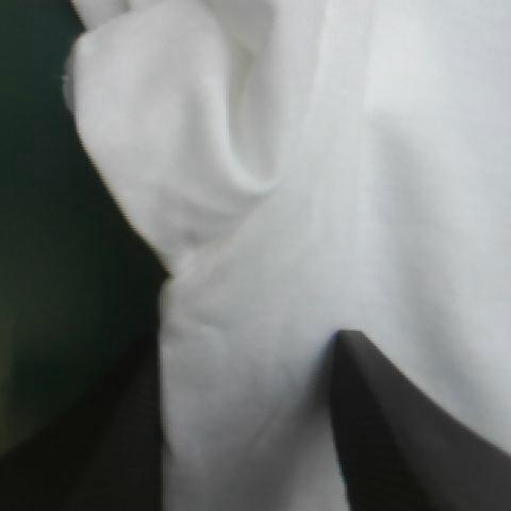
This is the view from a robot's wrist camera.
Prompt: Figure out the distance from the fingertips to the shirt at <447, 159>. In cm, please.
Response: Something like 6.8 centimetres.

